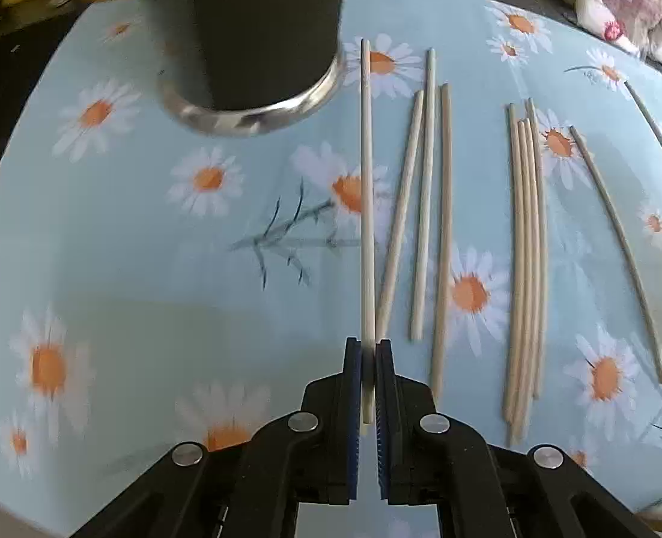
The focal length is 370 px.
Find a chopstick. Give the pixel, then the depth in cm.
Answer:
(366, 193), 17.6 cm

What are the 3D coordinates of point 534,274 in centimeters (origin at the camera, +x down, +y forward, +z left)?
(0.3, 17.8, -11.0)

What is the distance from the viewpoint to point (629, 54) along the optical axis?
0.257 meters

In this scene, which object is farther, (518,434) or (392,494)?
(518,434)

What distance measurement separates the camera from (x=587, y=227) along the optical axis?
0.190 metres

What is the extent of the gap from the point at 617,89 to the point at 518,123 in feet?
0.533

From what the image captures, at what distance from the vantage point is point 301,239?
0.175 meters

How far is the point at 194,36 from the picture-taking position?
0.129 metres

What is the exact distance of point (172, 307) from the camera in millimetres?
161

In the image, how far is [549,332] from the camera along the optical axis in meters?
0.171

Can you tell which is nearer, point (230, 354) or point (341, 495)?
point (341, 495)

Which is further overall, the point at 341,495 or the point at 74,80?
the point at 74,80

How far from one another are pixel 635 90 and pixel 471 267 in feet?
0.971

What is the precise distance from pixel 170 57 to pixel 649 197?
0.336m

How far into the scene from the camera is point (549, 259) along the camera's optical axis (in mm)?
182

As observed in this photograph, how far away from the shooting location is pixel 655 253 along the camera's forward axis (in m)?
0.192

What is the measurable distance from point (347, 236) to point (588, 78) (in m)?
0.269

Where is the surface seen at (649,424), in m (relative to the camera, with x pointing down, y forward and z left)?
(0.106, 0.158, -0.205)
